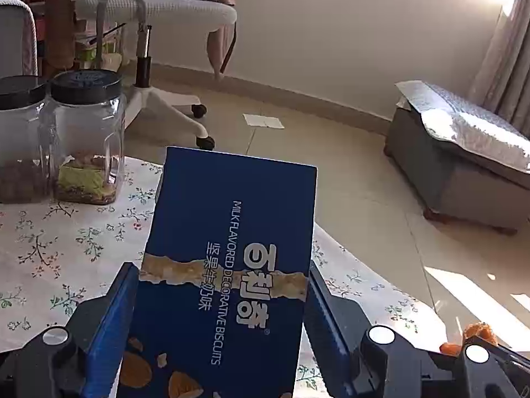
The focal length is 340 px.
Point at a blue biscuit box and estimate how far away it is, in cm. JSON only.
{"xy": [208, 365], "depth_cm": 9.1}
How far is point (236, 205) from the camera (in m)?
0.11
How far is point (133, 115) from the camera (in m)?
1.14
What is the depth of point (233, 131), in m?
1.37
